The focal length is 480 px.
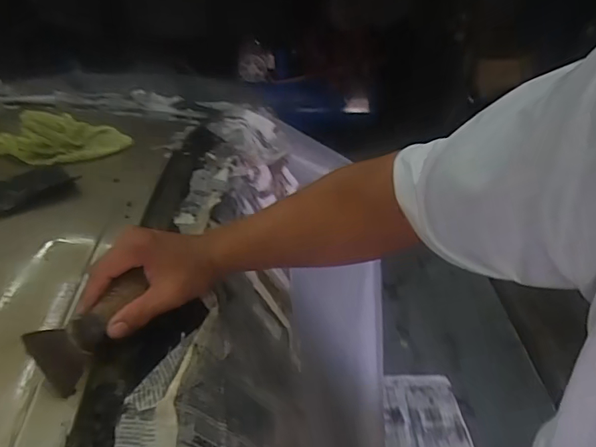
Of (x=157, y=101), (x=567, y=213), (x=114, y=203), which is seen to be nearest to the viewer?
(x=567, y=213)

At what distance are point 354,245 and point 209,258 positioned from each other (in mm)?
142

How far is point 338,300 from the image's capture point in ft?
3.520

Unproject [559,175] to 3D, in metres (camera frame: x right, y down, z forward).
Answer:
(0.155, -0.029, 0.294)

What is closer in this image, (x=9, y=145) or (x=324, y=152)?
(x=9, y=145)

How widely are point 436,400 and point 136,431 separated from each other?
1.224 m

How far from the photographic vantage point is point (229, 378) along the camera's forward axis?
45.6cm

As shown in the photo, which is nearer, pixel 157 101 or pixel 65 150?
pixel 65 150

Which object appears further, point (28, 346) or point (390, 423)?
point (390, 423)

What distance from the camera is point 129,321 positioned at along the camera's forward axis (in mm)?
404

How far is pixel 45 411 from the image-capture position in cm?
35.9

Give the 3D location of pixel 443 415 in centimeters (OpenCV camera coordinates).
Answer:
(40.2, 53.9, 137.4)

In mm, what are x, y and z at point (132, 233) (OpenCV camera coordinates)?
(-154, 9, 428)

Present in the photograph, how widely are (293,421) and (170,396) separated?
0.705 feet

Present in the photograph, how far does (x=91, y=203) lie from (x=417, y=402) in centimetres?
114.9

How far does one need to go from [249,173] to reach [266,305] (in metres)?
0.221

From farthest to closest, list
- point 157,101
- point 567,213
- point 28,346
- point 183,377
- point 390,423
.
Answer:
point 390,423
point 157,101
point 183,377
point 28,346
point 567,213

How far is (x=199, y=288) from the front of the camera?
0.445m

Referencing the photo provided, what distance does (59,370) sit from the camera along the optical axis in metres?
0.372

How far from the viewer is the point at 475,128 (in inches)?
14.51

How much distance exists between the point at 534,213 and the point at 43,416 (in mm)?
383

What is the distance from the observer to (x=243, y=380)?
478 millimetres

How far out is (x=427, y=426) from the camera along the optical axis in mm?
1346
